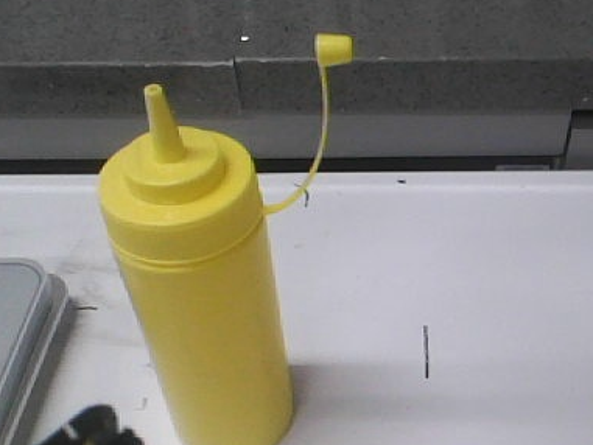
<question>Give me the depth of the surface at x=332, y=439. (in centimeters)</question>
<answer>Around 39.4 cm</answer>
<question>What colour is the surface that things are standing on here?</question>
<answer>The surface is white.</answer>
<question>Tell me the distance from the camera to the point @ x=203, y=318. (in centimeters)</question>
<answer>Around 31.3 cm</answer>
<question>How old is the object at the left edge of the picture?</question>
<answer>I can't tell its age from the photo.</answer>
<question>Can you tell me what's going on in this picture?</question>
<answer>A yellow squeeze bottle with its tethered cap hanging open stands on a white surface, with part of a grey object at the left edge and a dark grey ledge behind.</answer>
